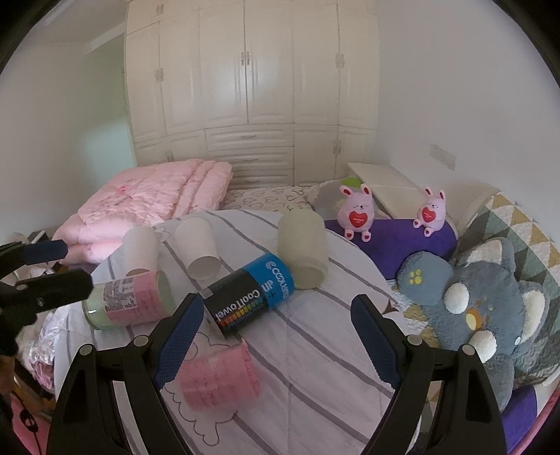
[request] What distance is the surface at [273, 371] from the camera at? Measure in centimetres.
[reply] 20.2 centimetres
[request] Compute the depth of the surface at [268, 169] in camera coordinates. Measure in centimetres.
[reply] 191.7 centimetres
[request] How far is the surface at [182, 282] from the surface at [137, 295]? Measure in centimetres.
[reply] 9.5 centimetres
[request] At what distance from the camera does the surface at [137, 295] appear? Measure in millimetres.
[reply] 216 millimetres
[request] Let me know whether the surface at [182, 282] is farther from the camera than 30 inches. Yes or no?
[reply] No
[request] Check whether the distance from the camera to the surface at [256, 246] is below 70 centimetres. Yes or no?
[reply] Yes
